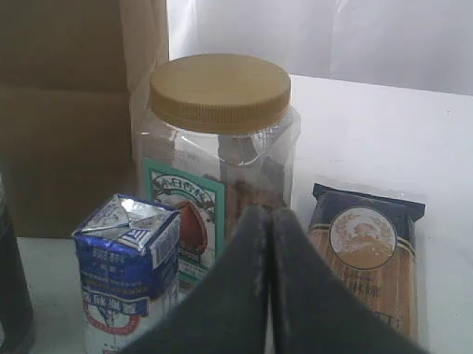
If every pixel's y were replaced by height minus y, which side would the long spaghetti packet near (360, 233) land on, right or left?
Right
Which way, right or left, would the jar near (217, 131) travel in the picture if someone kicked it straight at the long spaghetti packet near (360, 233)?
Right
